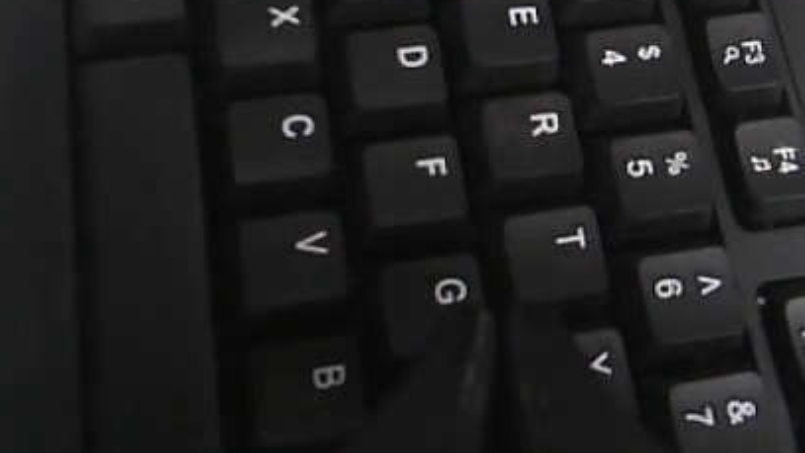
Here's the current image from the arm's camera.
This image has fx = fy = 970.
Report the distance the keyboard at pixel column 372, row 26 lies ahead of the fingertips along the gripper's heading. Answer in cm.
approx. 5 centimetres
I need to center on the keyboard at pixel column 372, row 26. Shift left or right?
left
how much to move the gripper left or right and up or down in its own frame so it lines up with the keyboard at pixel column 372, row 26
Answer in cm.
left: 2 centimetres; up: 4 centimetres
